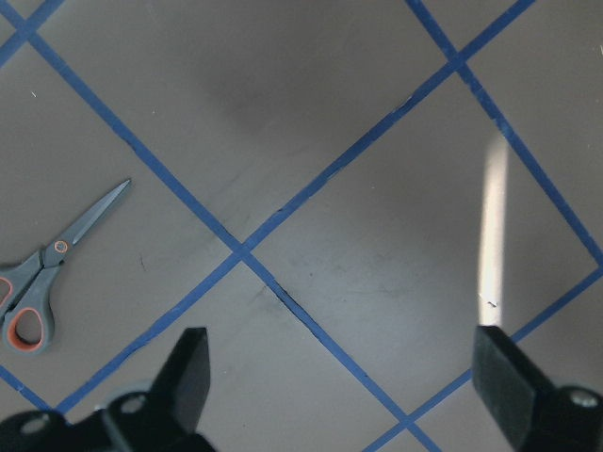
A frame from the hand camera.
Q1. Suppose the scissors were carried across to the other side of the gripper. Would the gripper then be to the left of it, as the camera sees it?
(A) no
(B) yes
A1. (B)

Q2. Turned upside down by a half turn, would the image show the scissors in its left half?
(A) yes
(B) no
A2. (B)

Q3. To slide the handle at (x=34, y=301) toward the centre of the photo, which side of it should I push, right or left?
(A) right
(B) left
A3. (B)

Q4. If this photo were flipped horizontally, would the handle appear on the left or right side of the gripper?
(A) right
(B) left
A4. (A)

